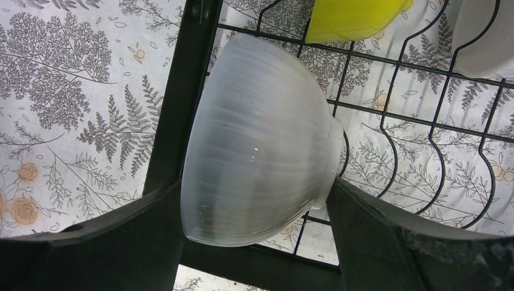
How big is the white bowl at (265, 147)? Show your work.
Real size ≈ 9.1 cm
Opposite edges: (243, 245), (286, 51)
Size in pixels = √((286 − 243)² + (245 − 51)²) = 199 px
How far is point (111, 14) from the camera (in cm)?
23.1
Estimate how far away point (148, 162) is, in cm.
23.7
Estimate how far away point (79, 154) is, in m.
0.244
